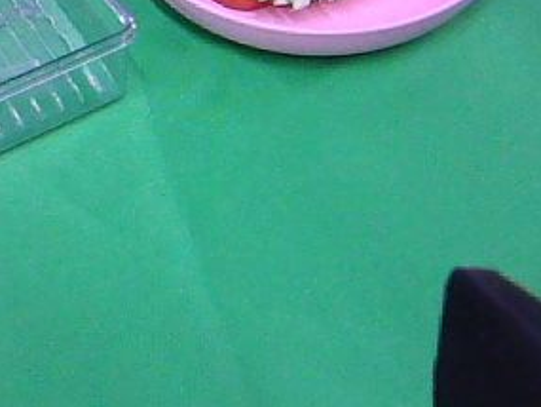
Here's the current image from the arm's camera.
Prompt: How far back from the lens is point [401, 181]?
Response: 443 mm

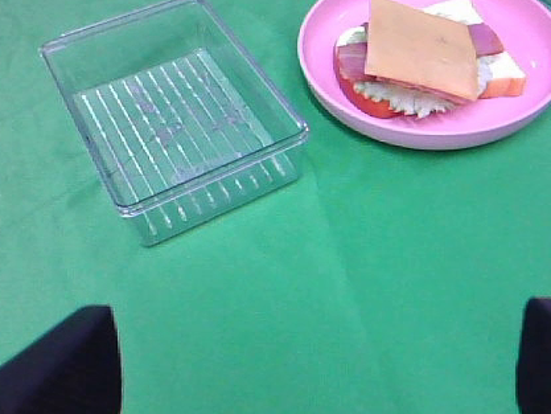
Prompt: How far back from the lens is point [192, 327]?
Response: 400 mm

